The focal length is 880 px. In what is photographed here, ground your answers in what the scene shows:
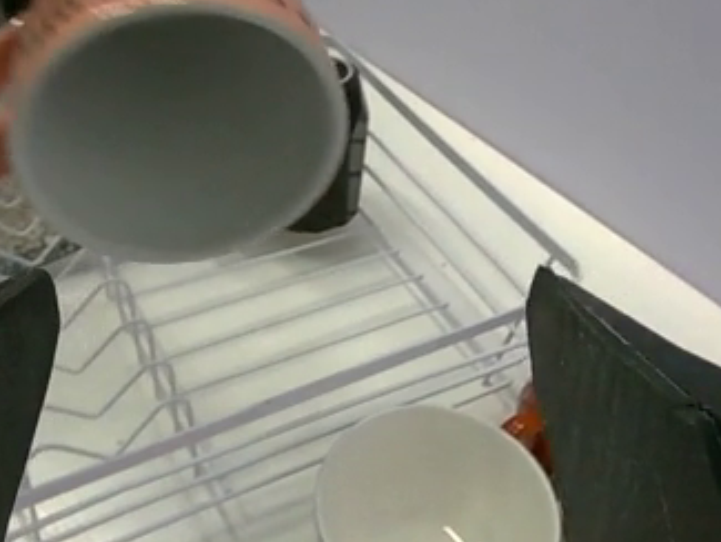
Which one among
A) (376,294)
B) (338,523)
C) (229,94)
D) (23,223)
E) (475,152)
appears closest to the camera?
(229,94)

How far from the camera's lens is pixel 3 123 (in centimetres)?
18.6

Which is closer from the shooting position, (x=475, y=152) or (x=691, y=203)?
(x=691, y=203)

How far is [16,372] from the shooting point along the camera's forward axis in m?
0.13

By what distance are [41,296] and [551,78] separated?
0.61 m

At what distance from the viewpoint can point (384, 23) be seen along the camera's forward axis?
0.82m

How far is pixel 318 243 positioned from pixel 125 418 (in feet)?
0.67

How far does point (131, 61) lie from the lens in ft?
0.56

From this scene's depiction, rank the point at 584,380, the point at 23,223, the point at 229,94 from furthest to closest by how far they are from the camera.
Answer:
the point at 23,223, the point at 229,94, the point at 584,380

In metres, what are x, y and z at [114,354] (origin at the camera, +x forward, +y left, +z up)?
(0.558, 0.158, -0.053)

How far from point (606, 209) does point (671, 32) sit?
0.527 feet

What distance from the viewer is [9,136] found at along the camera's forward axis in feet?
0.55

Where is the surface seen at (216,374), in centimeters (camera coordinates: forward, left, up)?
(55.6, 9.2, -6.4)

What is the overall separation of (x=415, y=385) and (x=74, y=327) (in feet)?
0.76

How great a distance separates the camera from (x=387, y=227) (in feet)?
2.23

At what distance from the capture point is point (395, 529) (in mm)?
468

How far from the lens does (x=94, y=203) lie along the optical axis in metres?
0.18

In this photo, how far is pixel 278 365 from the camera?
1.867 feet

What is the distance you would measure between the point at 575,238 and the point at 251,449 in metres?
0.32

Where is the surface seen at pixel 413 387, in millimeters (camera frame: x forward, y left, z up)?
(569, -33, -73)

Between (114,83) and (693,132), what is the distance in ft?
1.74

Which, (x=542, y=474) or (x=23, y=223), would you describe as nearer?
(x=542, y=474)
